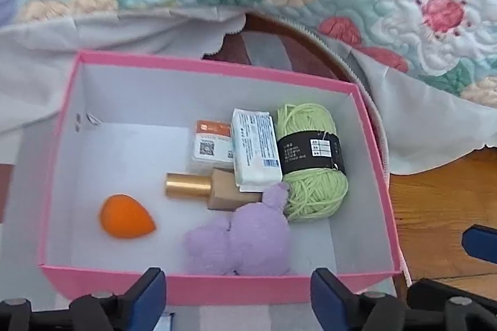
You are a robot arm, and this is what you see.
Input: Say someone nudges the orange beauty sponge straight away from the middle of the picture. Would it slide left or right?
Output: left
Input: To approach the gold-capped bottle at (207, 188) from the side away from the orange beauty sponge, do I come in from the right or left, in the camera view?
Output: right
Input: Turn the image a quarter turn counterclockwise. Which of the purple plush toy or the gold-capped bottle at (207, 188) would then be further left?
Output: the gold-capped bottle
